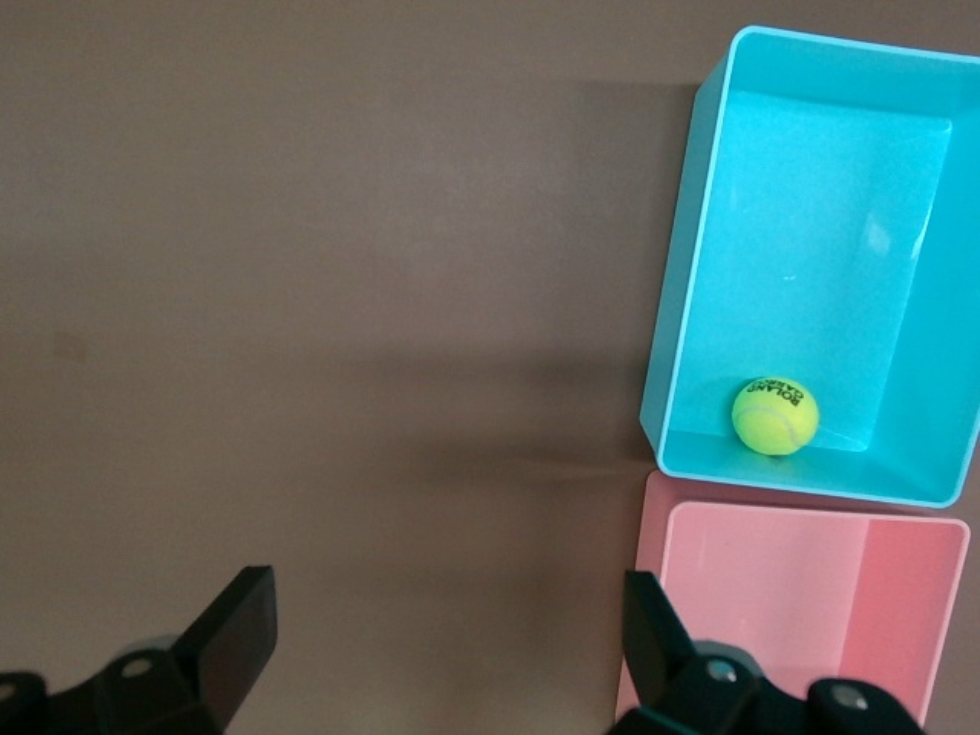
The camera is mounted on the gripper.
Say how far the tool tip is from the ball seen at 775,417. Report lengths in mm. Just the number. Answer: 404
